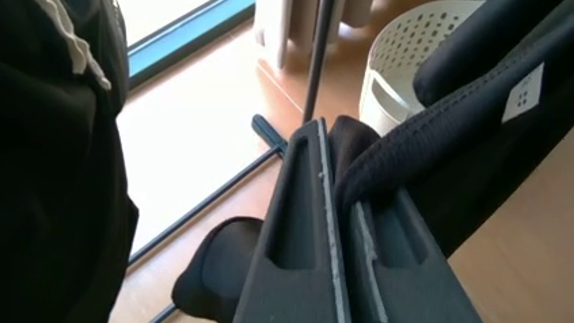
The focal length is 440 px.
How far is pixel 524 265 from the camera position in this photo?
3.953 feet

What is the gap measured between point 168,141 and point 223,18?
44.9cm

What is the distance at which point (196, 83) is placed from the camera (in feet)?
4.675

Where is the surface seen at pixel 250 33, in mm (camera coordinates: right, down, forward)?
(-129, -440, 1513)

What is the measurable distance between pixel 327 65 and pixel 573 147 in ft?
2.713

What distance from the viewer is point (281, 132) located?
135.8cm

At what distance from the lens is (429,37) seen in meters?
1.302

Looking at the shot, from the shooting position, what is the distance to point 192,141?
1.338 metres

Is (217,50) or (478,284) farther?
(217,50)

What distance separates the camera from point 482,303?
1.155m

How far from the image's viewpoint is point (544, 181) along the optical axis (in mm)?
1312

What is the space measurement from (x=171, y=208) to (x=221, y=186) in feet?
0.500

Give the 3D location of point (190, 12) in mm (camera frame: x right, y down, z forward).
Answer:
(-318, -486, 1443)

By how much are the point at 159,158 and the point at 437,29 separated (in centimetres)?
90.7

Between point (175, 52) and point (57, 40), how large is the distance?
3.584 ft

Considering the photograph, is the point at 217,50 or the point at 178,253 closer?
the point at 178,253

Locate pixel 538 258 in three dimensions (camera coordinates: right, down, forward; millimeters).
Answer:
(702, 273, 1213)

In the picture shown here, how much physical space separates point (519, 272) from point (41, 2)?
1.272 metres

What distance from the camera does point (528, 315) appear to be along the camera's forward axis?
45.13 inches

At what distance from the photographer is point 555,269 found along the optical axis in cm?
120.1
